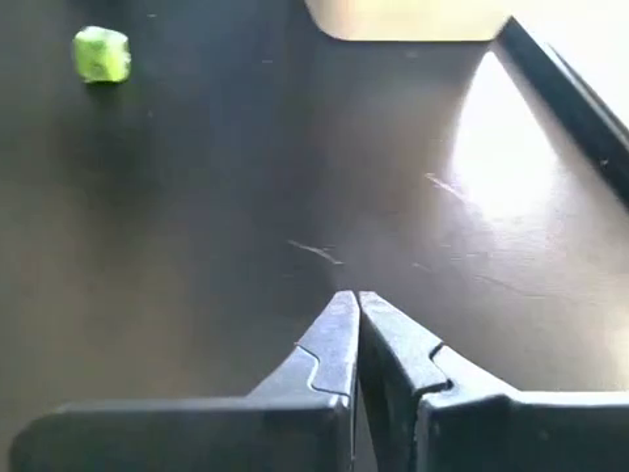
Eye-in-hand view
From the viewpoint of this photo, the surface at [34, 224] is 0.212 meters away.
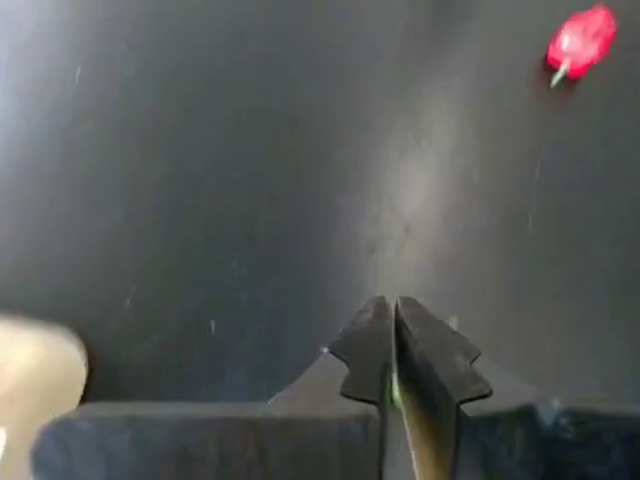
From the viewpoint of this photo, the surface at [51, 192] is 0.241 meters away.
